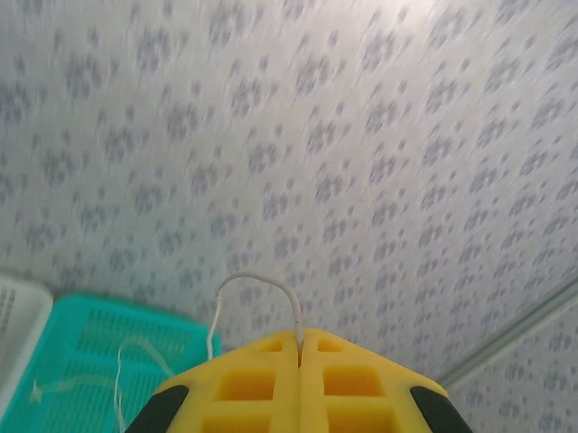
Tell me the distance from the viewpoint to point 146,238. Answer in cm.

Along the camera's viewing axis, point 146,238 is 54.6 centimeters out.

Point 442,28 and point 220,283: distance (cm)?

The estimated distance from point 220,283 to point 442,28 is 51.0 centimeters.

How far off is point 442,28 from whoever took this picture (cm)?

The camera depth at point 442,28 is 42.9 centimeters.

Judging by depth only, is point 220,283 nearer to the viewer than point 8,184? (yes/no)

no

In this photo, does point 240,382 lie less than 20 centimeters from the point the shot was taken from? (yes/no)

yes

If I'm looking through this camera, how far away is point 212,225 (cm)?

Point 212,225 appears at a camera distance of 55.2 centimeters.

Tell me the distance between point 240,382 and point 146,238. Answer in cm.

A string stretched from point 240,382 to point 146,238 would measure 52.1 centimeters.

